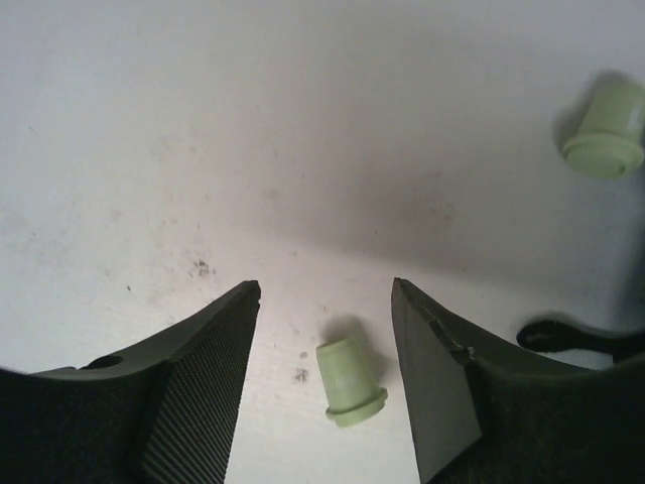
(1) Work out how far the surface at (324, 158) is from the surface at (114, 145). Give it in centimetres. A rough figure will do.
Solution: ~13cm
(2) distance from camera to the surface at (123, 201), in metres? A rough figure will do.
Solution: ~0.24m
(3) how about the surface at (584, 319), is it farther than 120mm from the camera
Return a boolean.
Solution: true
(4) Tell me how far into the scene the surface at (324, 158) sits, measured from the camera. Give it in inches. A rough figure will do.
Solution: ~9in
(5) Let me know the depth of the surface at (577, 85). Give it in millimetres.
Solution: ~224mm
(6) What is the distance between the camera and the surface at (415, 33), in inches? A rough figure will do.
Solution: ~9in
